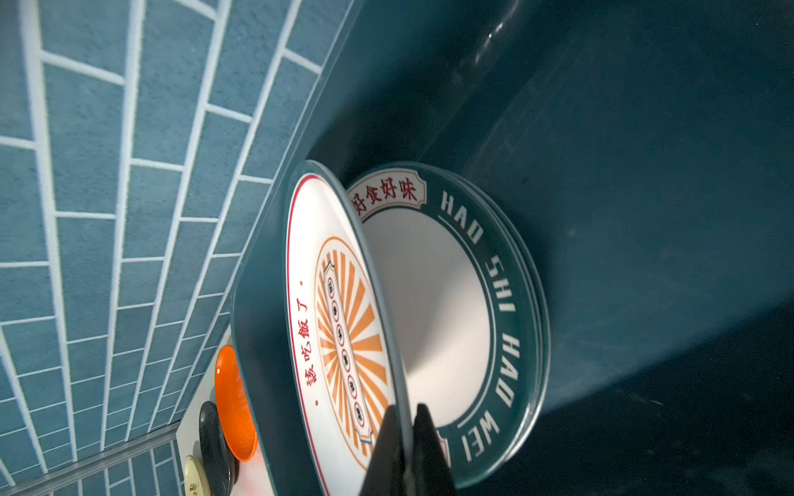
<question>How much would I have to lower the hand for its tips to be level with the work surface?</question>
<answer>Approx. 3.5 inches.</answer>
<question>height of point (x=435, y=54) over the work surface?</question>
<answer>Approx. 1.0 inches.</answer>
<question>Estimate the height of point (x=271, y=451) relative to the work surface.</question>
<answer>Approx. 2.5 inches.</answer>
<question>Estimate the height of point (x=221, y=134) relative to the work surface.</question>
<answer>Approx. 2.5 inches.</answer>
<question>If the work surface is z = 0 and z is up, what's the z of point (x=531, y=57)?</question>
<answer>Approx. 0.0 inches.</answer>
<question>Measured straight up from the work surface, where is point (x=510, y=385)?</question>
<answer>Approx. 1.2 inches.</answer>
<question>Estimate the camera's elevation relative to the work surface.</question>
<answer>Approx. 6.2 inches.</answer>
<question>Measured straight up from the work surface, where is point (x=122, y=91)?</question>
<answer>Approx. 5.0 inches.</answer>
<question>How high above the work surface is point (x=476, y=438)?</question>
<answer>Approx. 1.2 inches.</answer>
